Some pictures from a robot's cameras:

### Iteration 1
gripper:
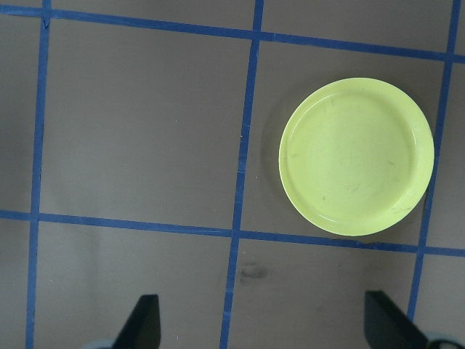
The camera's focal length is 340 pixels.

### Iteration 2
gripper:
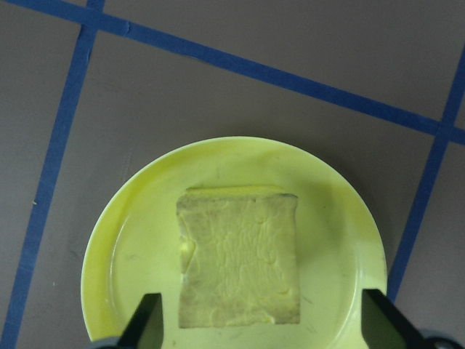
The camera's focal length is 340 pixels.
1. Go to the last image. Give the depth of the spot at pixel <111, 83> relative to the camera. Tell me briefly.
0.210 m.
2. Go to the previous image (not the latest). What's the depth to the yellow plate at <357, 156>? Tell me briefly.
0.404 m from the camera.
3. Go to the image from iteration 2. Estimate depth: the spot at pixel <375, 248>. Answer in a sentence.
Its depth is about 0.217 m.
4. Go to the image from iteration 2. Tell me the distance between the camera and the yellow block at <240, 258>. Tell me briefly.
About 0.181 m from the camera.
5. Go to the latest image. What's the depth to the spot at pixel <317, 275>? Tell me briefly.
Roughly 0.226 m from the viewpoint.
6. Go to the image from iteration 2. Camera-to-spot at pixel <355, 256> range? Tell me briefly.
Somewhere near 0.222 m.
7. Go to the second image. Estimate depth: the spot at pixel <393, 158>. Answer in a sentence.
I'd say 0.228 m.
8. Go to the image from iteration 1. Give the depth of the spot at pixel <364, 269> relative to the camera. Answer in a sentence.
I'd estimate 0.424 m.
